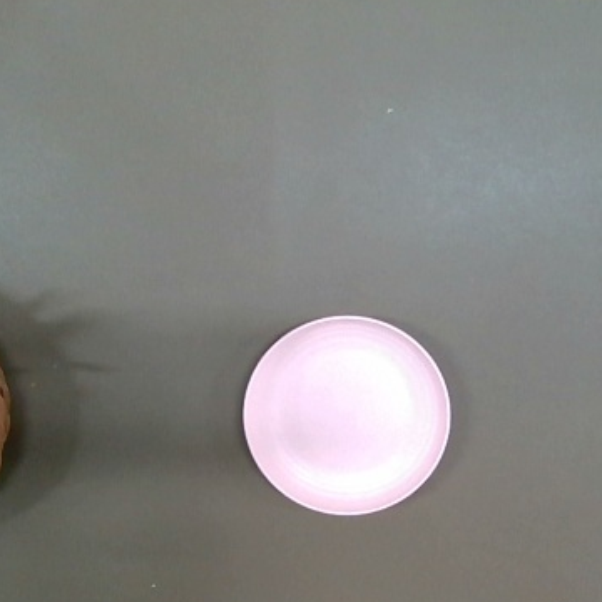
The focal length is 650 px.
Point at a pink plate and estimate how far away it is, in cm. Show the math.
Location: (348, 403)
Edges: (244, 415), (448, 415)
Apparent size = 448 − 244 = 204 px
Real size ≈ 19.5 cm
Distance = focal length × real size / apparent size = 650 × 19.5 / 204 = 62.1 cm
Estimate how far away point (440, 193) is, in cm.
59.7
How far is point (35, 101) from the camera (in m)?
0.567
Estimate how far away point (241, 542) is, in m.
0.662
